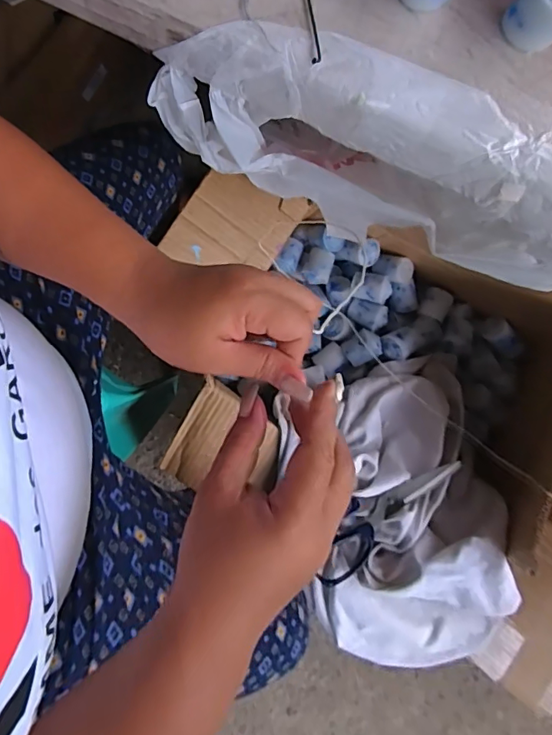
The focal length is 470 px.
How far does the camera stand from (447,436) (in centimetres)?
60.8

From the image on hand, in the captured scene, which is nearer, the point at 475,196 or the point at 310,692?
the point at 475,196

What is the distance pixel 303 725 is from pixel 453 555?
72.3 cm

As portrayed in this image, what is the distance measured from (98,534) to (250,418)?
0.206 meters

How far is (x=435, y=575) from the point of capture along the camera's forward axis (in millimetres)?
553

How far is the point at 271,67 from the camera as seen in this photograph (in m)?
0.256

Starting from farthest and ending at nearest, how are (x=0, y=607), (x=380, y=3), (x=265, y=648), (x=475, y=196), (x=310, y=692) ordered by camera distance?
1. (x=310, y=692)
2. (x=265, y=648)
3. (x=475, y=196)
4. (x=380, y=3)
5. (x=0, y=607)

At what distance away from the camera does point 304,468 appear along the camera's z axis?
26.2 cm

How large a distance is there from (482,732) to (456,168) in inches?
47.28

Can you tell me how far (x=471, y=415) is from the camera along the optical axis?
2.216 feet

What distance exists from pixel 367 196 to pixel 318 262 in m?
0.234

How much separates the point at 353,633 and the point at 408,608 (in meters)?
0.063

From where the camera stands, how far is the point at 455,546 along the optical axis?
56.7cm

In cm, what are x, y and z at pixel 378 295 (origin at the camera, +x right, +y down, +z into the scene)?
(12.5, -11.3, 63.6)

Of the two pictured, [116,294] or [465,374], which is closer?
[116,294]

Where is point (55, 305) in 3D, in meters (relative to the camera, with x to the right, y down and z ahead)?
(-0.195, -0.061, 0.384)

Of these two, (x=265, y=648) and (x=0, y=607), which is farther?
(x=265, y=648)

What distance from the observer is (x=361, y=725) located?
1127 mm

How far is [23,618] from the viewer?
0.224m

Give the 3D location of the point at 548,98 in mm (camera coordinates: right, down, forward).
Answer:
(163, -170, 280)

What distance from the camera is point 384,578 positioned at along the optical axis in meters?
0.571

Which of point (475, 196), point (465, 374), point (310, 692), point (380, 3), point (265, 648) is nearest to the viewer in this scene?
point (380, 3)

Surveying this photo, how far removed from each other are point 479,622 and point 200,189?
52.7 centimetres
